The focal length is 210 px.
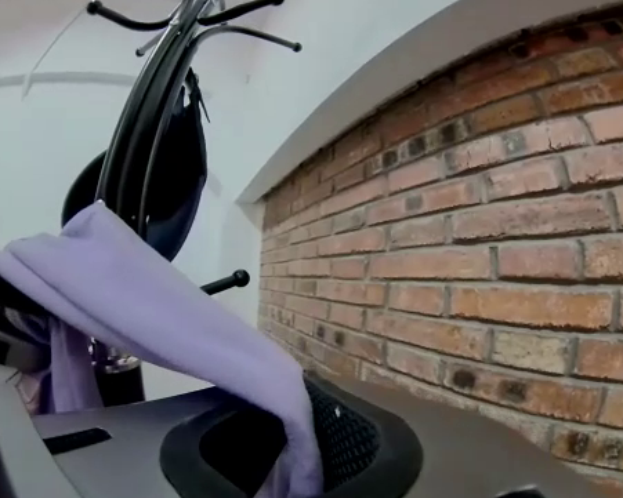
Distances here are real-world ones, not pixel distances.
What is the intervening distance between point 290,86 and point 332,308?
645 mm

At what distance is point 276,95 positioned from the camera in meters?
0.633

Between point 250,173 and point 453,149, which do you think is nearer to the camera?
point 453,149

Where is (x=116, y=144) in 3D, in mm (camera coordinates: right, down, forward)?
(-177, -103, 140)

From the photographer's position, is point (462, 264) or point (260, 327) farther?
point (260, 327)

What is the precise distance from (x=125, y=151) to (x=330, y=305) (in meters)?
0.500

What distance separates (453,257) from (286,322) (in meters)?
0.561

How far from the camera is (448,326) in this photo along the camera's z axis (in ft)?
0.934

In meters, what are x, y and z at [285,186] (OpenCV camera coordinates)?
(-0.105, -0.257, 0.845)

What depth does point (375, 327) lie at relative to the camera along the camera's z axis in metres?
0.400

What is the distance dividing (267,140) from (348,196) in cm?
35.7

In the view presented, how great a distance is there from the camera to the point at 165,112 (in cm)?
15.9

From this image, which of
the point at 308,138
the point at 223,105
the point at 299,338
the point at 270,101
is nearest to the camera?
the point at 308,138

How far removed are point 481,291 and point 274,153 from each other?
0.599 m

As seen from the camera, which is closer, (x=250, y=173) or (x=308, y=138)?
(x=308, y=138)

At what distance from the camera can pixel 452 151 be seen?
0.314m

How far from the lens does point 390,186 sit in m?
0.422

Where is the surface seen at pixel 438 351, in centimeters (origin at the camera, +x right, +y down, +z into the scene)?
(20.8, 15.9, 28.7)

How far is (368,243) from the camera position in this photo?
454 millimetres

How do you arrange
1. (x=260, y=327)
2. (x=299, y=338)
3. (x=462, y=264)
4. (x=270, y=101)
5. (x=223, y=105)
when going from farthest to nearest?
1. (x=223, y=105)
2. (x=260, y=327)
3. (x=270, y=101)
4. (x=299, y=338)
5. (x=462, y=264)

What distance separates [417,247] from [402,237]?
0.038 metres

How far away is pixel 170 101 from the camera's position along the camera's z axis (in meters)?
0.163

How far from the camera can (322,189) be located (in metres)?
0.627
